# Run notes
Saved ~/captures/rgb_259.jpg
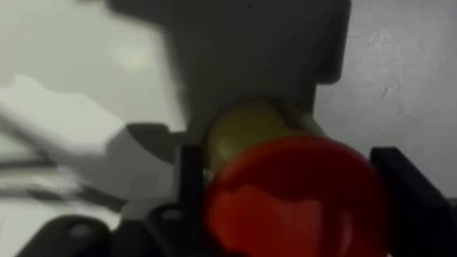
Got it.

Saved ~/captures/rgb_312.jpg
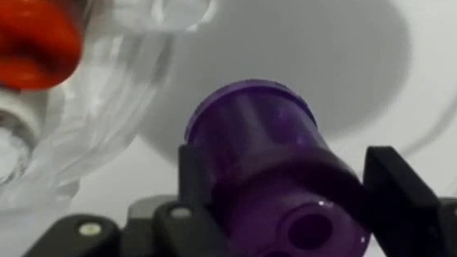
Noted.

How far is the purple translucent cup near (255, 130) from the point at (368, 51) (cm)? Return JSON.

{"result_cm": 23.7}

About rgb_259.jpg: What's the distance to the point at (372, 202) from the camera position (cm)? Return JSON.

{"result_cm": 15.2}

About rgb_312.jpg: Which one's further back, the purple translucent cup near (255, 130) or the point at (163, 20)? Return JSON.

{"result": "point at (163, 20)"}

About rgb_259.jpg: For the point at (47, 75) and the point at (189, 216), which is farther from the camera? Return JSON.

{"result": "point at (47, 75)"}

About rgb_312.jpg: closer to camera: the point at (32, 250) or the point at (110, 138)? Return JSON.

{"result": "point at (32, 250)"}

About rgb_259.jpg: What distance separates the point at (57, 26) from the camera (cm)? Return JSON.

{"result_cm": 18.2}

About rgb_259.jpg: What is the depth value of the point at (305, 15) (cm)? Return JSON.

{"result_cm": 18.9}

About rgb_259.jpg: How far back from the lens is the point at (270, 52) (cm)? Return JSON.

{"result_cm": 19.3}

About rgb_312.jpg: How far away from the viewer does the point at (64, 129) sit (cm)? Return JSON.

{"result_cm": 35.8}

